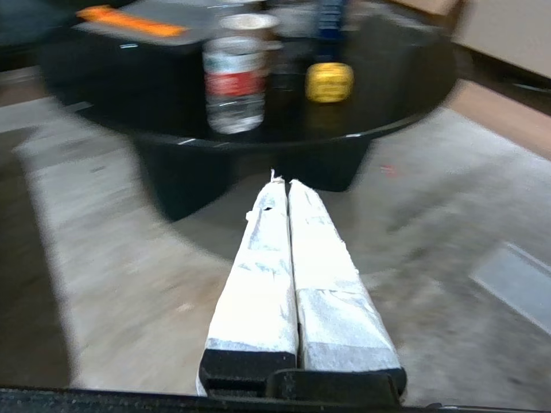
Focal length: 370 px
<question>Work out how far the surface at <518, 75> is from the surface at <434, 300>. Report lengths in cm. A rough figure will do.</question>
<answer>139</answer>
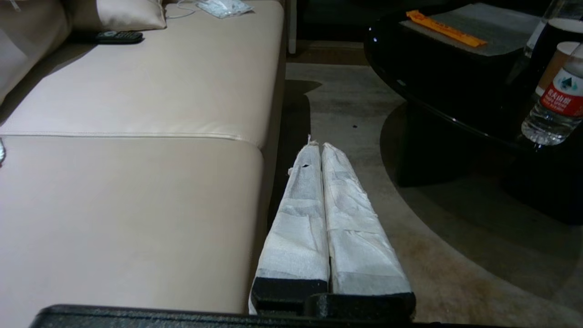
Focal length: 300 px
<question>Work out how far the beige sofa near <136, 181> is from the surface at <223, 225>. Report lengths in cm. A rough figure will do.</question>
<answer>15</answer>
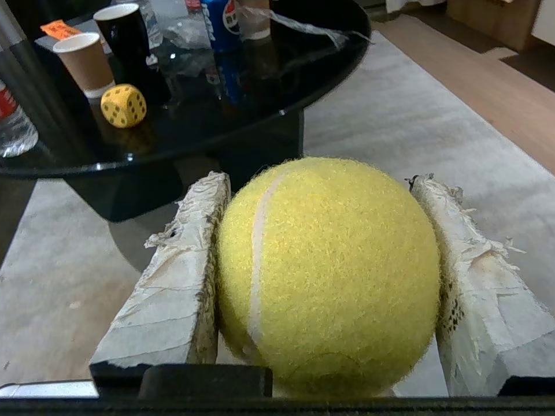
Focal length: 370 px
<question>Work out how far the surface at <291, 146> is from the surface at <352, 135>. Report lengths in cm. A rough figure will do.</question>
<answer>42</answer>
